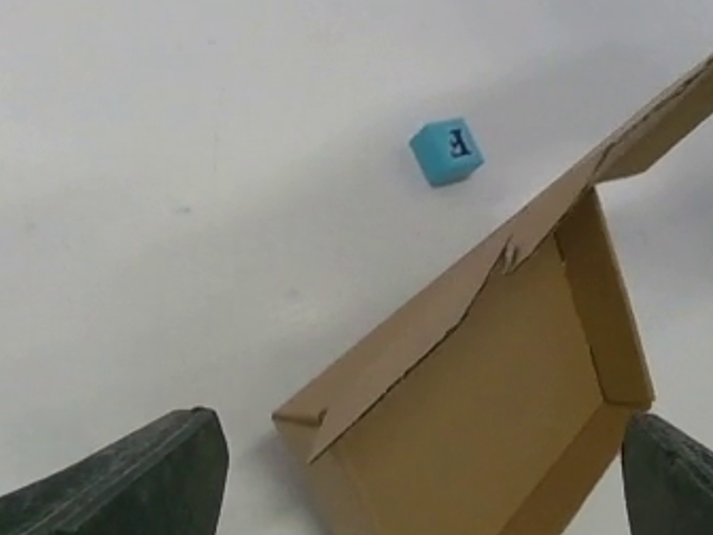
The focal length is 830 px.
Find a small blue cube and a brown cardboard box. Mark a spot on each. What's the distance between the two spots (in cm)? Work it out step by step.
Small blue cube: pixel (444, 145), depth ~ 45.1 cm
Brown cardboard box: pixel (459, 436), depth ~ 39.5 cm
Gap in the image plane ~ 15.1 cm
Depth gap = 45.1 - 39.5 = 5.6 cm
Straight-line distance = sqrt(gap in the image plane**2 + depth gap**2) = sqrt(15.1**2 + 5.6**2) = 16.1 cm
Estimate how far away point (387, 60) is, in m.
0.476
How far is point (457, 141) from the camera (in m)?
0.458
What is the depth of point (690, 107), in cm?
34.5
